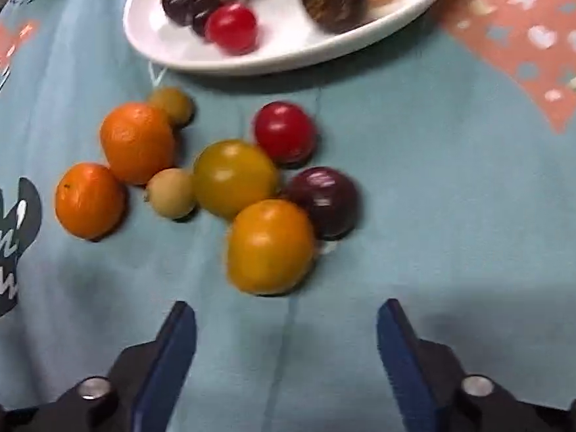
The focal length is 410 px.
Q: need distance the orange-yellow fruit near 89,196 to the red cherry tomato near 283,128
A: 11.2 cm
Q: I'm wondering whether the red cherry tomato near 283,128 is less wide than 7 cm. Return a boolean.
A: true
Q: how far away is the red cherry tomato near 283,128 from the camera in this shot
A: 18.8 cm
